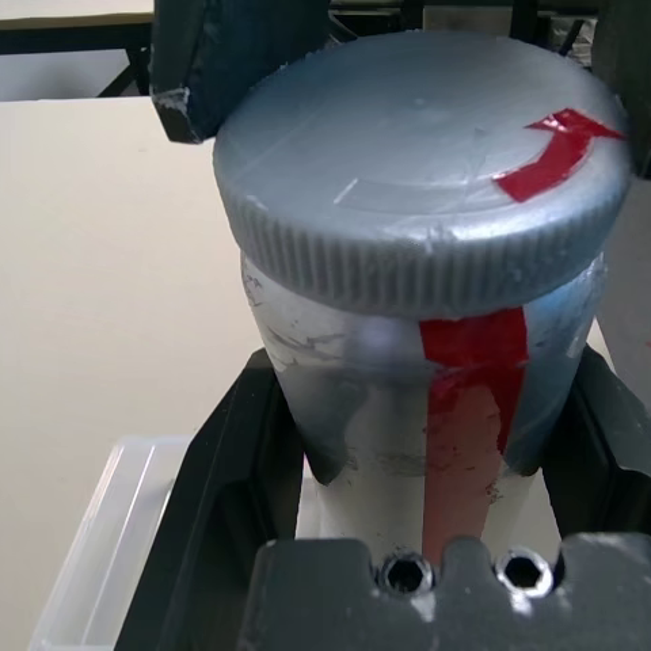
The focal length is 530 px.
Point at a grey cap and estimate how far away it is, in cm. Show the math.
Position in the image: (421, 175)
Edge pixels: (216, 174), (628, 174)
Span in pixels = 628 - 216 = 412 px
Actual span ~ 5.4 cm
Distance from the camera = focal length * actual span / span in pixels = 530 * 5.4 / 412 = 6.9 cm
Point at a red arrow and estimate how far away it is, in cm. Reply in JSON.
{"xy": [574, 129], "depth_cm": 7.2}
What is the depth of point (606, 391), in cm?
9.9
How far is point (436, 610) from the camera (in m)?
0.062
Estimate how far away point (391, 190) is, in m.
0.066
